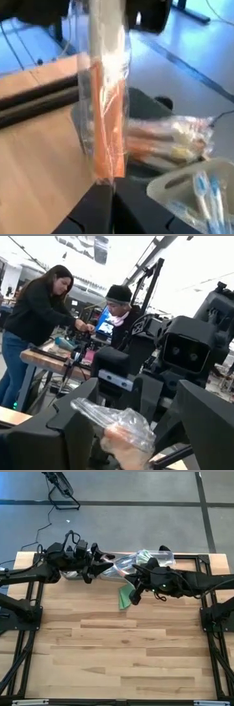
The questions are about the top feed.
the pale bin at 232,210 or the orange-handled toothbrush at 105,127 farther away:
the pale bin
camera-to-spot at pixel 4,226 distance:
43 centimetres
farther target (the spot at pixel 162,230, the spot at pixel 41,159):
the spot at pixel 41,159
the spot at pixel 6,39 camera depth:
268 centimetres
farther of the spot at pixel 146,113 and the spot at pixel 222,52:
the spot at pixel 222,52
